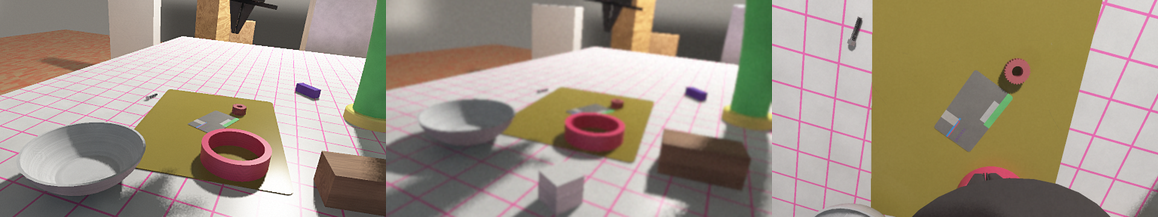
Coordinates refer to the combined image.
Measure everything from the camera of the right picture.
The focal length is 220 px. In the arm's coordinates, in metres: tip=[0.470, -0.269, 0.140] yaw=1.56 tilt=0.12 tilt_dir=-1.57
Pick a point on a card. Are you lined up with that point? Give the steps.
Card: pixel (973, 111)
Where the gripper would land: (987, 105)
Gap right in the image ≈ -0.016 m
Gap up in the image ≈ -0.007 m
Image right, in the arm's axes = (cos(yaw), sin(yaw)) = (cos(1.56), sin(1.56)) = (0.011, 1.000)
Image up, in the arm's axes = (-sin(yaw), cos(yaw)) = (-1.000, 0.011)
Move = gap right × image right + gap up × image up = -0.016 × (0.011, 1.000) + (-0.007) × (-1.000, 0.011) = (0.007, -0.016) m
Target = tip + move = (0.470, -0.269) + (0.007, -0.016) = (0.477, -0.285) m
Distance to move = √(0.007² + (-0.016)²) = 0.017 m
Lined up (within 0.02 m)? 0.017 < 0.02, so yes
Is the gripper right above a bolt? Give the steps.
Bolt: pixel (855, 32)
Where the gripper would land: (987, 105)
Gap right in the image ≈ -0.146 m
Gap up in the image ≈ 0.084 m
Image right, in the arm's axes = (cos(yaw), sin(yaw)) = (cos(1.56), sin(1.56)) = (0.011, 1.000)
Image up, in the arm's axes = (-sin(yaw), cos(yaw)) = (-1.000, 0.011)
Move = gap right × image right + gap up × image up = -0.146 × (0.011, 1.000) + 0.084 × (-1.000, 0.011) = (-0.086, -0.145) m
Target = tip + move = (0.470, -0.269) + (-0.086, -0.145) = (0.384, -0.414) m
Distance to move = √((-0.086)² + (-0.145)²) = 0.169 m
Lined up (within 0.02 m)? 0.169 ≥ 0.02, so no
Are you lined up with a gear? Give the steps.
Gear: pixel (1023, 72)
Where the gripper would land: (987, 105)
Gap right in the image ≈ 0.038 m
Gap up in the image ≈ 0.037 m
Image right, in the arm's axes = (cos(yaw), sin(yaw)) = (cos(1.56), sin(1.56)) = (0.011, 1.000)
Image up, in the arm's axes = (-sin(yaw), cos(yaw)) = (-1.000, 0.011)
Move = gap right × image right + gap up × image up = 0.038 × (0.011, 1.000) + 0.037 × (-1.000, 0.011) = (-0.037, 0.038) m
Target = tip + move = (0.470, -0.269) + (-0.037, 0.038) = (0.433, -0.231) m
Distance to move = √((-0.037)² + 0.038²) = 0.053 m
Lined up (within 0.02 m)? 0.053 ≥ 0.02, so no
